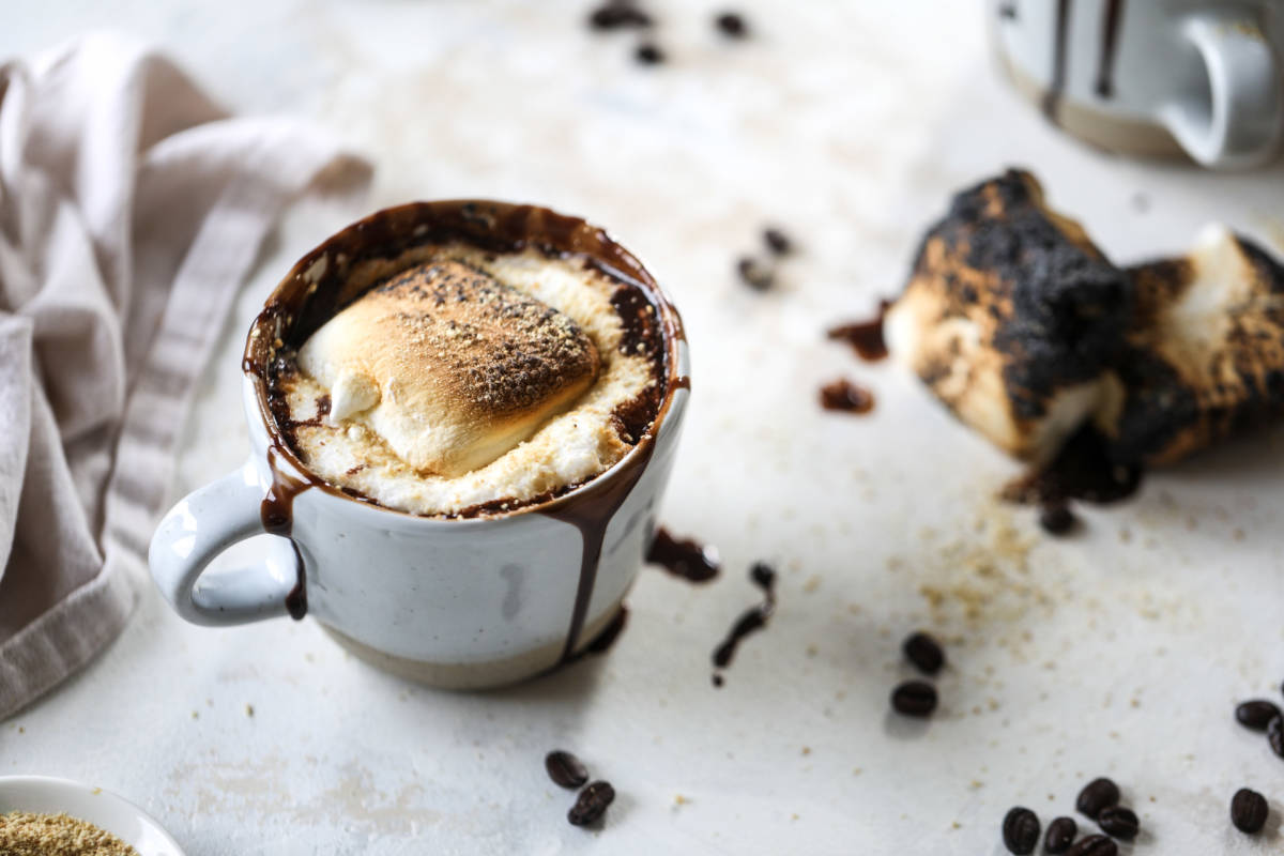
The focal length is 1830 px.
The depth of the burnt marshmallow on table at [1012, 316] is 43.9 centimeters.
The direct distance between the white ceramic mug at [418, 559] and the burnt marshmallow on table at [1012, 316] works out to 17.1 centimeters.
Of the spot at [59, 284] and the spot at [324, 392], nearest the camera position is the spot at [324, 392].
From the viewpoint of this photo, the spot at [691, 10] is 59.3 centimeters away.
